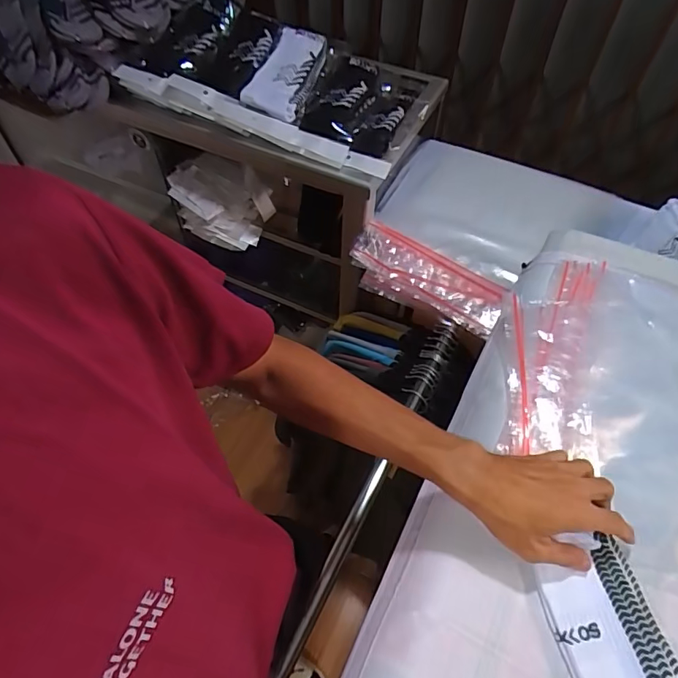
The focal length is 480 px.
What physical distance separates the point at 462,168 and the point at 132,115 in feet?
2.027

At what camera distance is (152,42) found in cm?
84.0

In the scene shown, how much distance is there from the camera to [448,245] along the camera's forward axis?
81.4 centimetres

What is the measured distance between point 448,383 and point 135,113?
0.728 meters

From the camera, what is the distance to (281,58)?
0.786 metres

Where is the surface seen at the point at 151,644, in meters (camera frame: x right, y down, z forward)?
(-0.096, 0.156, 0.246)

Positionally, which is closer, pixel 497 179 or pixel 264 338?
pixel 264 338

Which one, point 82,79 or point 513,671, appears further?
point 82,79

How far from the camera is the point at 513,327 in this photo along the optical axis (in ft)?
1.894

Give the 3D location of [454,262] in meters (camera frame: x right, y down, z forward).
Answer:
(0.188, -0.124, 0.784)

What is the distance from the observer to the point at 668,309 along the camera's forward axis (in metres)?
0.611

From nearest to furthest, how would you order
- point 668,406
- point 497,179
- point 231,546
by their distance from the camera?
point 231,546, point 668,406, point 497,179

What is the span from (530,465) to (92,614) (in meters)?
0.359

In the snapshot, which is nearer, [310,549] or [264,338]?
[264,338]

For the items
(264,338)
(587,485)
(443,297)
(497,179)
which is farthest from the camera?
(497,179)

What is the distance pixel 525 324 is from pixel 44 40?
32.98 inches

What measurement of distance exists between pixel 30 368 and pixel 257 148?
69.1cm

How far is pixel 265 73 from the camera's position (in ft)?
2.595

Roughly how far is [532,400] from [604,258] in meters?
0.259

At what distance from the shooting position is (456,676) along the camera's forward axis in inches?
15.61

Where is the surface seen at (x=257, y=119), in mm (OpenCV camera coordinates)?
(-130, -350, 768)

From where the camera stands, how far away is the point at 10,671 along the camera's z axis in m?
0.168

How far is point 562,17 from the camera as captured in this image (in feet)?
4.707
